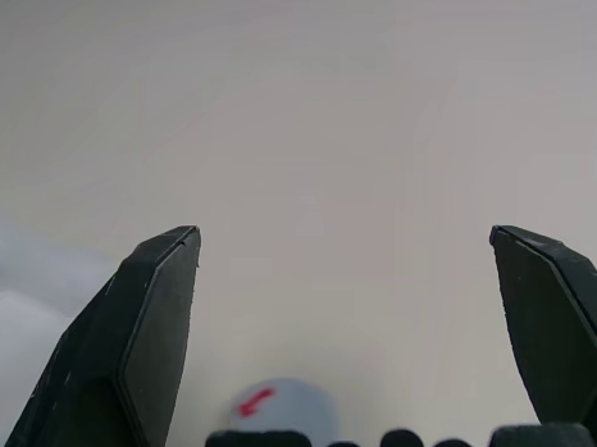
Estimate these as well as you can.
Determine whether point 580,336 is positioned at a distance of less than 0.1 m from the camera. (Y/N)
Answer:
Y
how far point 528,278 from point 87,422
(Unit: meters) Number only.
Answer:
0.086
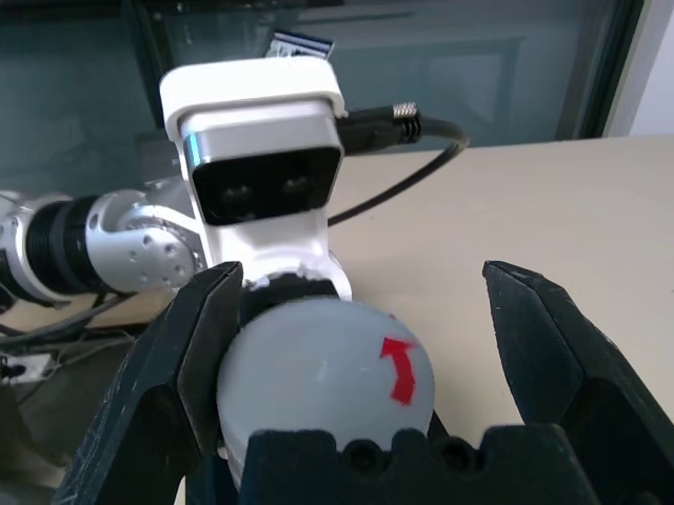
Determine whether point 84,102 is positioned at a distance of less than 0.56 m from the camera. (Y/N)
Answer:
N
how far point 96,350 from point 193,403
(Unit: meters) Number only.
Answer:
1.373
